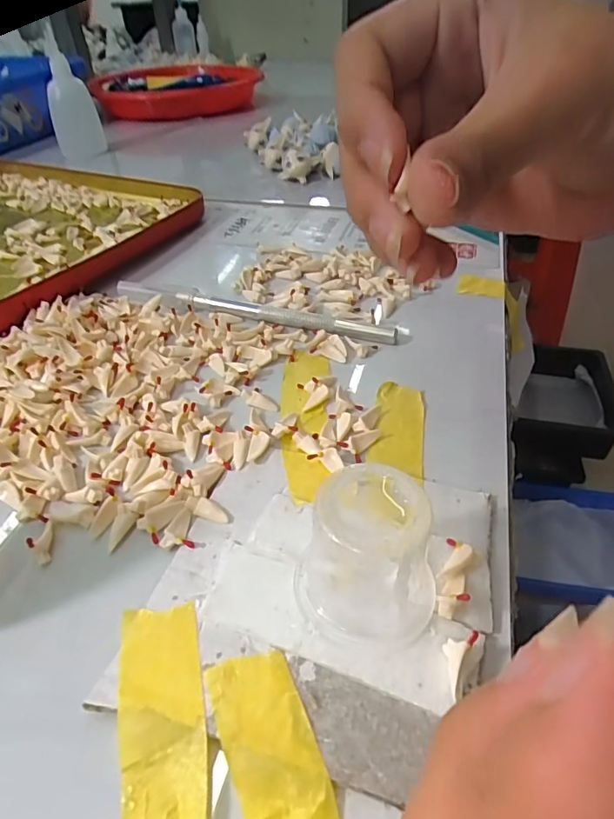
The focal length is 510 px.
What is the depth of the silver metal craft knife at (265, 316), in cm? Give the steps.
Edge pixels: (117, 288), (409, 341)
Real size across the line of sight ~ 15.0 cm
Size in pixels = sqrt((409 - 117)**2 + (341 - 288)**2) = 297 px
Distance from the camera = focal length * real size / size in pixels = 510 * 15.0 / 297 = 25.8 cm
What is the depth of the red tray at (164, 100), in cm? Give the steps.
Edge pixels: (90, 92), (263, 79)
Real size across the line of sight ~ 22.6 cm
Size in pixels = sqrt((263 - 90)**2 + (92 - 79)**2) = 173 px
Distance from the camera = focal length * real size / size in pixels = 510 * 22.6 / 173 = 66.6 cm
